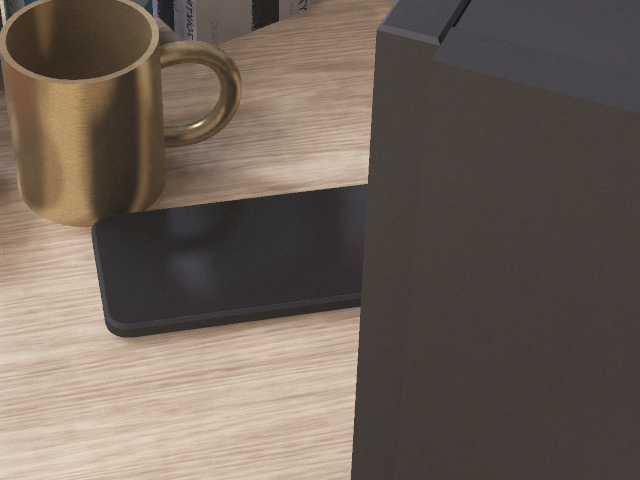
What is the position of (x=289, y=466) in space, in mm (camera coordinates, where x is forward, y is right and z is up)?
(615, -12, -88)

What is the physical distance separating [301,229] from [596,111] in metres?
0.401

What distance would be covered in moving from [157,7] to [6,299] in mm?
220

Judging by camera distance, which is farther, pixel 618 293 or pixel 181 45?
pixel 181 45

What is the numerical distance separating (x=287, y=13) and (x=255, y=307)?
0.226 meters

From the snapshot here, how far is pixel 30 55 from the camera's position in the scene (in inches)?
28.16

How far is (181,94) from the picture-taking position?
0.790 metres

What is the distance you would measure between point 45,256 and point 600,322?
40.0 centimetres

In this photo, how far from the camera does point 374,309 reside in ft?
1.249

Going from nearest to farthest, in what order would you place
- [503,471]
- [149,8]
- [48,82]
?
[503,471] → [48,82] → [149,8]

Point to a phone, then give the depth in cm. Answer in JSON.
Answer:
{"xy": [231, 261], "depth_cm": 68.9}

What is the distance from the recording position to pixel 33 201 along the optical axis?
0.717 metres

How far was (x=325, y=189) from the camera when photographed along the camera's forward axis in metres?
0.726

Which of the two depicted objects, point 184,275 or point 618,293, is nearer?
point 618,293

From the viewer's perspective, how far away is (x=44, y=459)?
2.018ft

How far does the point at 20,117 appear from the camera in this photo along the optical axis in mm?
686

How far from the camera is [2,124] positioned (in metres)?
0.769

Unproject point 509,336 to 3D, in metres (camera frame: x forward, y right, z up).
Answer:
(0.358, 0.043, -0.022)
